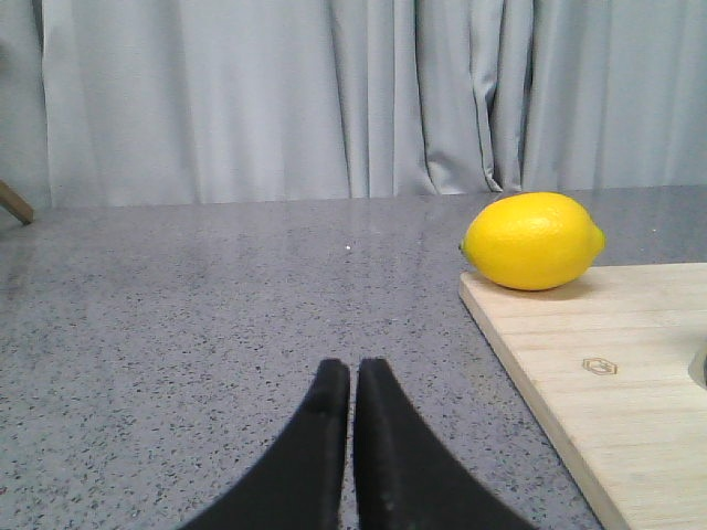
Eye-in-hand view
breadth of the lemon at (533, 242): 0.07 m
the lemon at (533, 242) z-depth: 0.35 m
